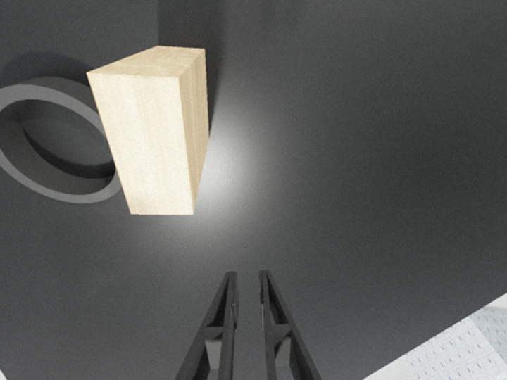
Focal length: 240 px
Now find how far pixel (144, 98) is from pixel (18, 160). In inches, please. 6.6
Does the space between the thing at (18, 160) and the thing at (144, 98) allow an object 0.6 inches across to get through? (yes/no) yes
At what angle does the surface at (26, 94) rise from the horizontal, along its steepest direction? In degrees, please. 0
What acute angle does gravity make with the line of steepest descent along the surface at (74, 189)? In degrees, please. 0
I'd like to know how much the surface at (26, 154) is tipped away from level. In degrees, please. 90
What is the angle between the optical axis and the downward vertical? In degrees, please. 36
